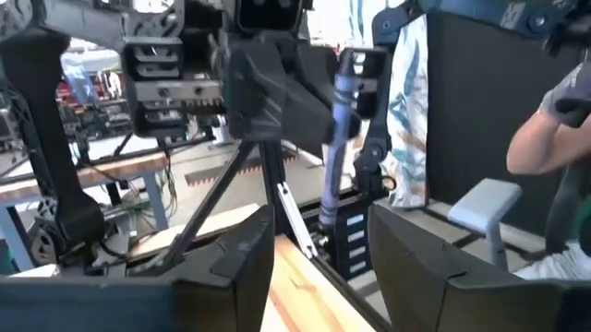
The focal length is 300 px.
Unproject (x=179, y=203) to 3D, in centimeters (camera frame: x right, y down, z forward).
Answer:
(-106.7, 31.6, 270.1)

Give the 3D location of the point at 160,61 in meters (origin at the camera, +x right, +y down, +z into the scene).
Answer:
(-0.083, -0.065, 0.179)

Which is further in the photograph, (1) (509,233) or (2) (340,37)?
(2) (340,37)

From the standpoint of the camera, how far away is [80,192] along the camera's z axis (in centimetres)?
47.1

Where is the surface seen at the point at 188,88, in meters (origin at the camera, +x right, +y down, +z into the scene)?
(-0.068, -0.050, 0.185)

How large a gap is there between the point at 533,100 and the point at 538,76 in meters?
0.124

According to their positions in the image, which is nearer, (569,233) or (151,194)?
(569,233)

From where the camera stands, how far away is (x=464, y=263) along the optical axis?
0.209 feet

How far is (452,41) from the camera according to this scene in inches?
70.52

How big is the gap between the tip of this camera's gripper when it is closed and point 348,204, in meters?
0.591

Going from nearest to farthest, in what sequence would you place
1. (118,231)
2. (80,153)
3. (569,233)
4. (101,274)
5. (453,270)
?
(453,270)
(101,274)
(118,231)
(569,233)
(80,153)

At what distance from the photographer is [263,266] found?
81 mm

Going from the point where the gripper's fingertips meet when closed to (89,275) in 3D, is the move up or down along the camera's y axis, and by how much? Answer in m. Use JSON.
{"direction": "down", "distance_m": 0.160}

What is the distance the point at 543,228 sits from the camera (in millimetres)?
1678

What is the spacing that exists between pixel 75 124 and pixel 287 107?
1.584 meters

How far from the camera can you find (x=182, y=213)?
249.6cm

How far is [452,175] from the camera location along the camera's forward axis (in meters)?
2.092

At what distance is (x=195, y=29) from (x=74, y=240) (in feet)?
1.320

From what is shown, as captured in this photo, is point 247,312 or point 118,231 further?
point 118,231

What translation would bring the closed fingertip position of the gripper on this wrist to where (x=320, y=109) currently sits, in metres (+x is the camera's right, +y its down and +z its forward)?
(0.001, -0.048, 0.037)

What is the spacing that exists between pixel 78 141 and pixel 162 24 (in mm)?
1384

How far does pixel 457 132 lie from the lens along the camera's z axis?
1946 millimetres

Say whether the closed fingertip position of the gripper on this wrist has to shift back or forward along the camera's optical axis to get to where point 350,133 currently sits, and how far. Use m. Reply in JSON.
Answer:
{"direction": "forward", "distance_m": 0.033}

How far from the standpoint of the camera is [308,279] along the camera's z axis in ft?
1.597

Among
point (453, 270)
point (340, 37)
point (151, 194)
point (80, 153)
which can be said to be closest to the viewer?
point (453, 270)

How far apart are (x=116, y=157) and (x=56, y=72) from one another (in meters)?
1.242

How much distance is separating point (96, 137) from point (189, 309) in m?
2.351
